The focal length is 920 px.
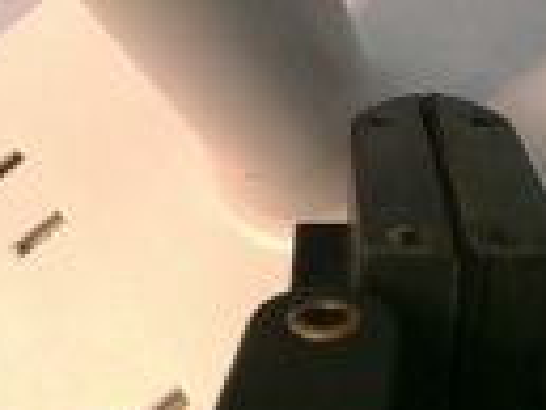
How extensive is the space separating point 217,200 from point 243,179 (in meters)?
0.02

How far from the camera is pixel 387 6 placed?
0.13 metres

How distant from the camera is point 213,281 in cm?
12.2

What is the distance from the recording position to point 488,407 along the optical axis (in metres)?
0.07

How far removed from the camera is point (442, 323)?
0.236 feet

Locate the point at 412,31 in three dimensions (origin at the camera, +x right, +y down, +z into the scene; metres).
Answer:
(0.020, -0.024, 0.127)

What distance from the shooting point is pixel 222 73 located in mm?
76

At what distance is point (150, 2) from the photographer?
0.07 metres

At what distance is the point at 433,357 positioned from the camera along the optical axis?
7.3 cm

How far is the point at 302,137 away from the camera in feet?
0.29

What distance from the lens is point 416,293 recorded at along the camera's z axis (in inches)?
2.83

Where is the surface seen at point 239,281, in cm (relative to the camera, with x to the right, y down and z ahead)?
(-0.4, 0.9, 12.1)

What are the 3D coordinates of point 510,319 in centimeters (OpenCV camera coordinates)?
(1.8, 0.9, 7.2)
